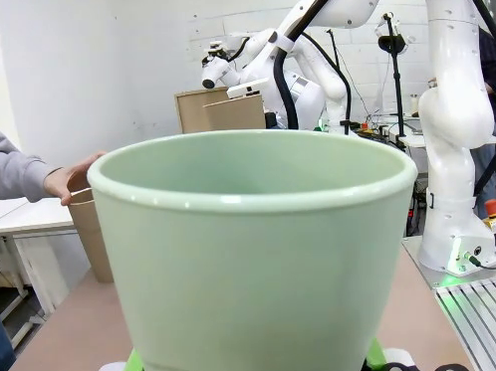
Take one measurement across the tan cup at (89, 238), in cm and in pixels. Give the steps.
True size ≈ 17.2 cm
Endpoints: (78, 192), (101, 282)
Size in the image = √((101 - 78)² + (282 - 192)²) = 93 px
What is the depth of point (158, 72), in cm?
327.8
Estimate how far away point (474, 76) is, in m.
0.516
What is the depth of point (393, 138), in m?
1.926
